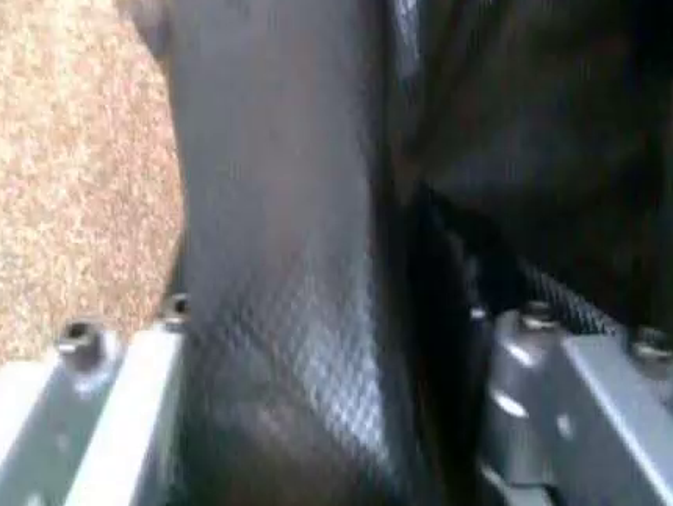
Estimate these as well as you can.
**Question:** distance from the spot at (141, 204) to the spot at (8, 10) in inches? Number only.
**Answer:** 4.9

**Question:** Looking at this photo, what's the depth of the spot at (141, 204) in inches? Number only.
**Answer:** 12.6

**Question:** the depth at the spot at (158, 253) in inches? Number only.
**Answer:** 12.7

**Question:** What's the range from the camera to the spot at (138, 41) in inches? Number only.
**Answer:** 12.9

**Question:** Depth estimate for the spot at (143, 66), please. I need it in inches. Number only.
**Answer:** 13.0

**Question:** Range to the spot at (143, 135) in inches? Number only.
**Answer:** 12.8

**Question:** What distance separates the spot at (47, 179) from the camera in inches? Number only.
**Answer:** 11.7

